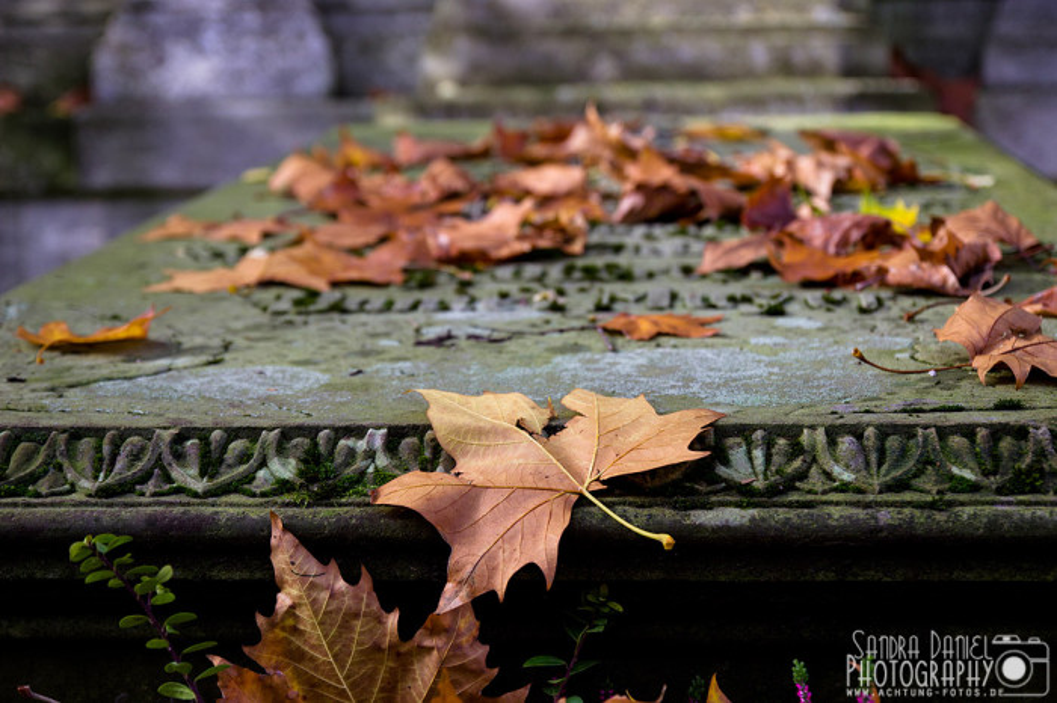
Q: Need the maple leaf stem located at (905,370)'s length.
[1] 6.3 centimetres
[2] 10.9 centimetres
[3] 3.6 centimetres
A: 1
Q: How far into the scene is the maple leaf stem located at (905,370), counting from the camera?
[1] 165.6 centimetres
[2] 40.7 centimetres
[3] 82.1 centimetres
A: 3
